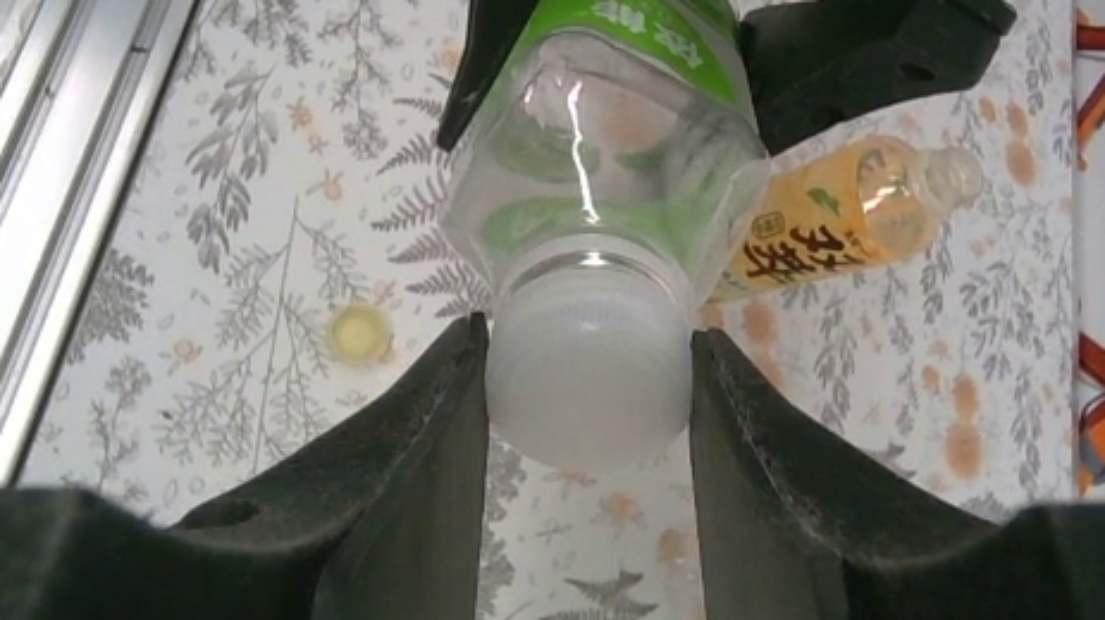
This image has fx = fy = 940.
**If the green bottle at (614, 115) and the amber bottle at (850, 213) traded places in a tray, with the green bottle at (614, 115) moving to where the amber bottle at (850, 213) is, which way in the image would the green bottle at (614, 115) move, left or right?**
right

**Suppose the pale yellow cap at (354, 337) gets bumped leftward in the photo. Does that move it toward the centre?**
no

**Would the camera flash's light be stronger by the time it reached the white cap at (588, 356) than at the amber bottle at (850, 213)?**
yes

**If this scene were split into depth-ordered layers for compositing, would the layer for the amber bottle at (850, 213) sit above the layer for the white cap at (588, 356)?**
no

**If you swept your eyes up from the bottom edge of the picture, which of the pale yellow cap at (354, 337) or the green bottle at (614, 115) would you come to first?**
the pale yellow cap

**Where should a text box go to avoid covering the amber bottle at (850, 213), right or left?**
left

